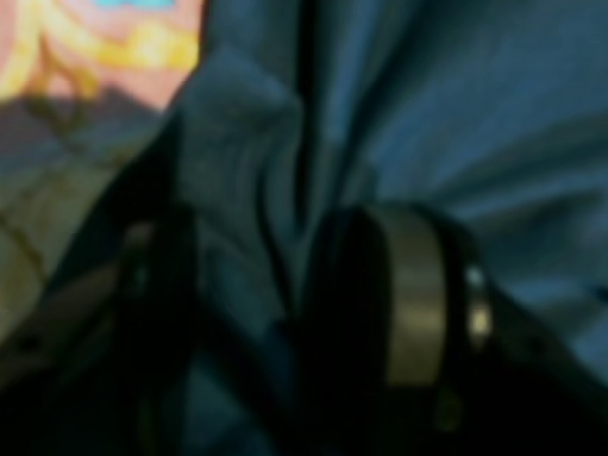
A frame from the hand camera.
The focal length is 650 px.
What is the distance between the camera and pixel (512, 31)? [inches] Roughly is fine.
approx. 5 inches
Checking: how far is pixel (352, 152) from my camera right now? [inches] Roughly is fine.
approx. 4 inches
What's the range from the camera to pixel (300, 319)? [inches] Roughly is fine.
approx. 4 inches
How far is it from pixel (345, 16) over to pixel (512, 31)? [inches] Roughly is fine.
approx. 1 inch
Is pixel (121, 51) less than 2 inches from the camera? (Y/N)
N
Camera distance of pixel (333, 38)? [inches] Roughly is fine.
approx. 4 inches
